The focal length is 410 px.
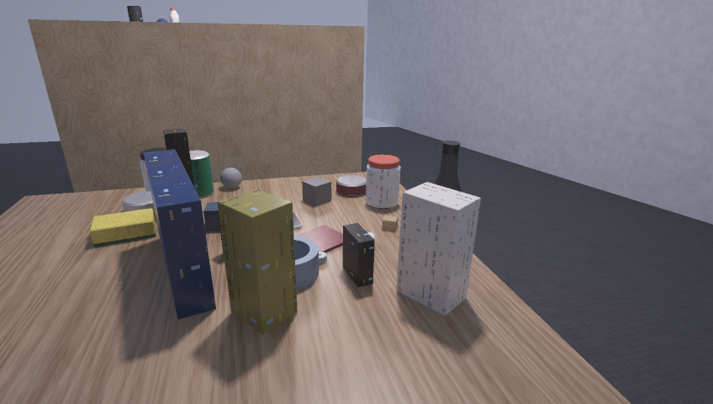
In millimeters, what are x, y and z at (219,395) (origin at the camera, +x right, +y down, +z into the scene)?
(-166, 233, 493)

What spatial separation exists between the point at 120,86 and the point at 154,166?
2.532ft

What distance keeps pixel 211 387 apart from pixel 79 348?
0.695 ft

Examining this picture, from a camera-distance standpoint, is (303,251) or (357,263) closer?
(357,263)

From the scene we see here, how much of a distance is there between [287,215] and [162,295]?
283mm

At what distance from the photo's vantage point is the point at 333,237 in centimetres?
85.7

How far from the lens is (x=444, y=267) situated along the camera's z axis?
61.1cm

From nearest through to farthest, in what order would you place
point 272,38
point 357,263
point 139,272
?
point 357,263, point 139,272, point 272,38

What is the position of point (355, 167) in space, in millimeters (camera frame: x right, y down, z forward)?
(-5, -134, 1612)

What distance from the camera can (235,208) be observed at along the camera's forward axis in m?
0.544

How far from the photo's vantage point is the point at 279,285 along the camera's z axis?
0.591 m

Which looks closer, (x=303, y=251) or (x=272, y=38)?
(x=303, y=251)

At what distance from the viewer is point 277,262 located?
0.574m

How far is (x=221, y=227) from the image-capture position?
0.577 metres

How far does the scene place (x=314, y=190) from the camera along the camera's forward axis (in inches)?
39.80

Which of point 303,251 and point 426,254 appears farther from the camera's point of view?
point 303,251

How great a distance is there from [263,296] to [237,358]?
0.282 ft

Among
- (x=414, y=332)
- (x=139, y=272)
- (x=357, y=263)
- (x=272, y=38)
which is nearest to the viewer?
(x=414, y=332)

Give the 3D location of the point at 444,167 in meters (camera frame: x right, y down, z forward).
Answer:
(0.154, -0.060, 0.715)

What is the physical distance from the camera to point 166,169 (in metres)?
0.691

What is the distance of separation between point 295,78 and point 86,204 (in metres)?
0.756

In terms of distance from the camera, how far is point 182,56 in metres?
1.308

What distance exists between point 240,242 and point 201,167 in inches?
21.49
